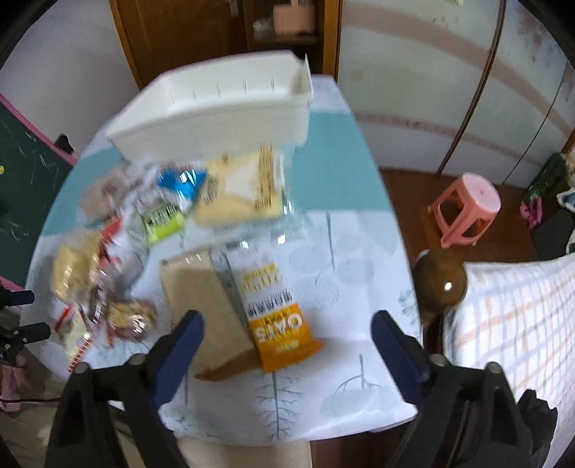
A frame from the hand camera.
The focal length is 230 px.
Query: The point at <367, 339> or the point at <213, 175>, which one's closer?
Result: point at <367, 339>
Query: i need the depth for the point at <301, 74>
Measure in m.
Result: 0.357
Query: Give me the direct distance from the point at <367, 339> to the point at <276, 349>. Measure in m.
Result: 0.080
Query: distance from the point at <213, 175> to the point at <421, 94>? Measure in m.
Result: 1.036
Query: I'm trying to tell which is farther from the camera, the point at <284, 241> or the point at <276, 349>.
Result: point at <284, 241>
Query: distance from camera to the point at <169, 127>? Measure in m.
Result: 0.243
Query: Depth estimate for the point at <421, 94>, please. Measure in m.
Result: 0.754
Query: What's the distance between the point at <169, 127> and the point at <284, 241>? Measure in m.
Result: 0.212
